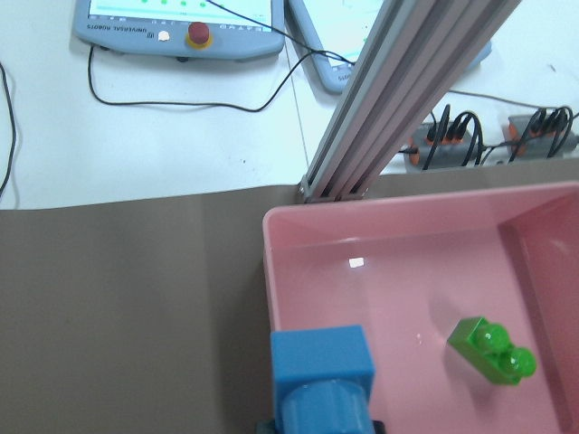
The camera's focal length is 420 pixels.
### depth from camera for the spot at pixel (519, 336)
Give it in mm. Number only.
456

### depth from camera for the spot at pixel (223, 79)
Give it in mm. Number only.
632

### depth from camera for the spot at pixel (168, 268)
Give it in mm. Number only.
423

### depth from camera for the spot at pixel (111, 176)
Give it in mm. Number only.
560

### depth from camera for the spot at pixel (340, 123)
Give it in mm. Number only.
333

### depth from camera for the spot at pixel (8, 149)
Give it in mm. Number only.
548

